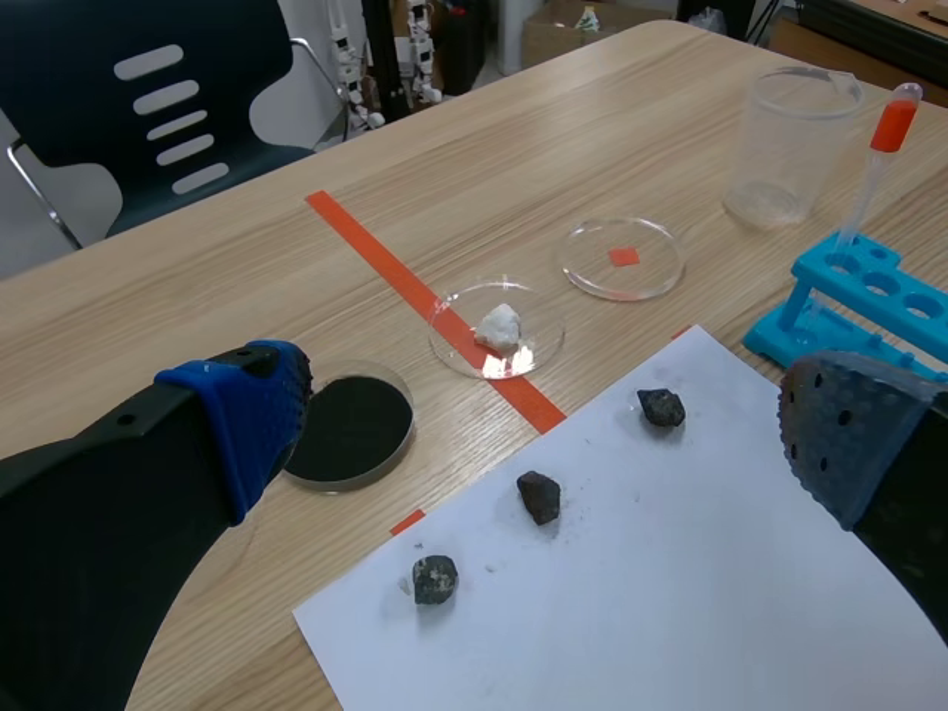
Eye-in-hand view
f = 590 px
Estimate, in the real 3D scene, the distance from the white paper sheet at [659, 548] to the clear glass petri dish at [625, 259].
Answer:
approx. 8.9 inches
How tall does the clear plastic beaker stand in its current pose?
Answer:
approx. 3.6 inches
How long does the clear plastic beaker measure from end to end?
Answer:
approx. 4.6 inches
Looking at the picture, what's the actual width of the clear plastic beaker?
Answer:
approx. 2.7 inches
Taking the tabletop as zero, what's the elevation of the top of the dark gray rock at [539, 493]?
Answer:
approx. 0.8 inches
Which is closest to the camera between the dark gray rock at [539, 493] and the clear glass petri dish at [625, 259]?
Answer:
the dark gray rock
